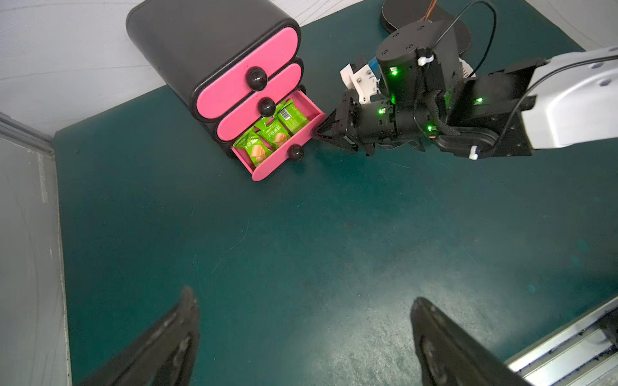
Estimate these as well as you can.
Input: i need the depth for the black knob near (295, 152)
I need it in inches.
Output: 15 inches
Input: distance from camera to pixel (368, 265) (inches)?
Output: 14 inches
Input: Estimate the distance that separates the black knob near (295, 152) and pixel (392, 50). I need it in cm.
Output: 22 centimetres
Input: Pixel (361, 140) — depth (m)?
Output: 0.30 metres
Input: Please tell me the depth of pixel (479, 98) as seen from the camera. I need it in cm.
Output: 22 centimetres
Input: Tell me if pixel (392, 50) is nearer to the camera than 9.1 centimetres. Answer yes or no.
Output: No
